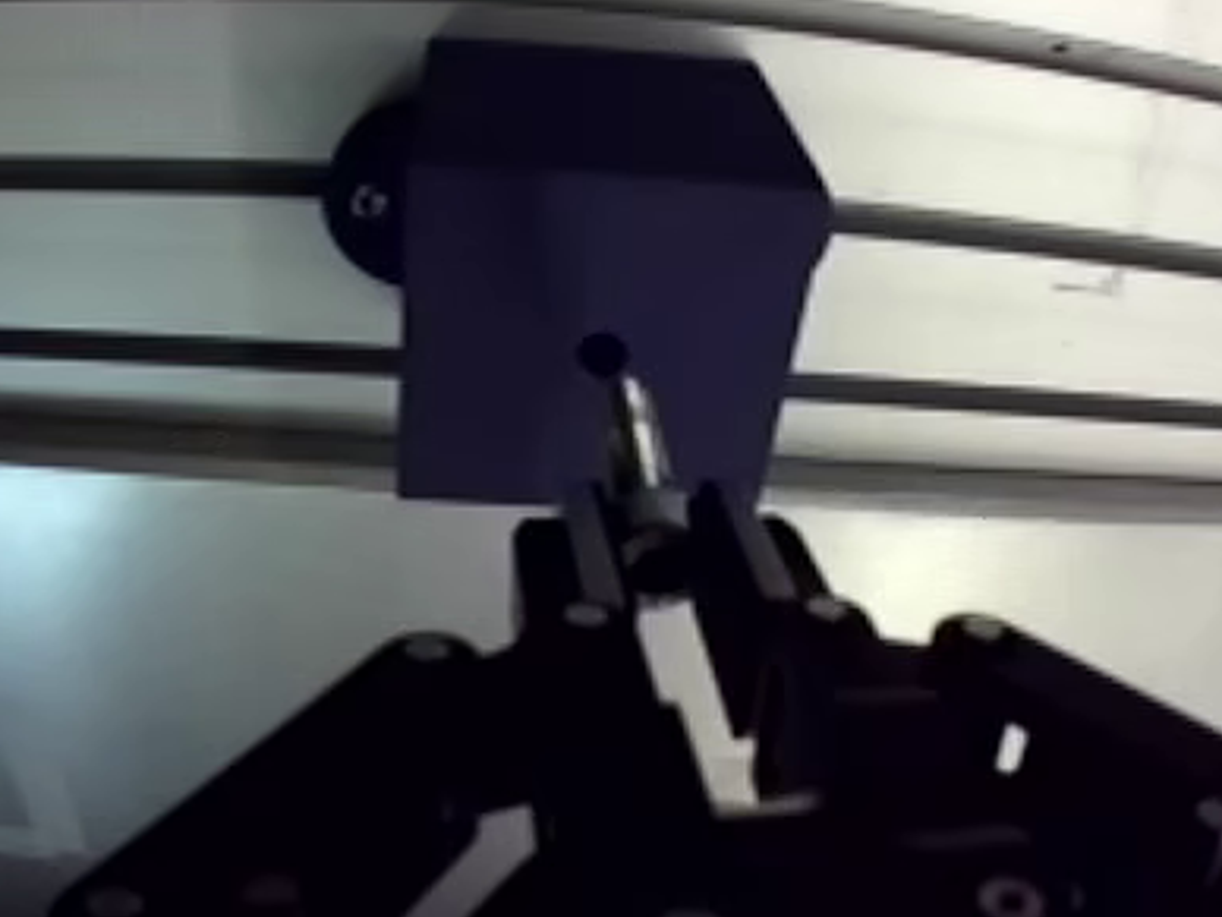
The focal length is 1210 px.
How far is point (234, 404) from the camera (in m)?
0.321
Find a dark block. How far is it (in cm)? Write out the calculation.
Pixel: (618, 196)
Edge pixels: (406, 266), (805, 291)
Size in the image = sqrt((805 - 406)^2 + (291 - 266)^2) = 400 px
True size: about 7.3 cm
Depth = focal length * true size / size in the image = 1210 * 7.3 / 400 = 22.1 cm
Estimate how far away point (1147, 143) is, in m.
0.261
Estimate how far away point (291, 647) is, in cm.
36.0
